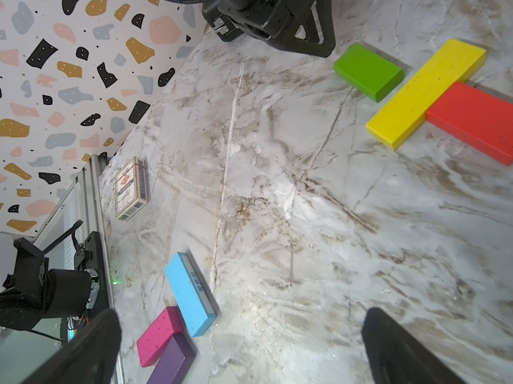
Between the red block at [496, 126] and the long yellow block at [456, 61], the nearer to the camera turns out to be the red block.
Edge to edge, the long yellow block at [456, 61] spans 2.7 cm.
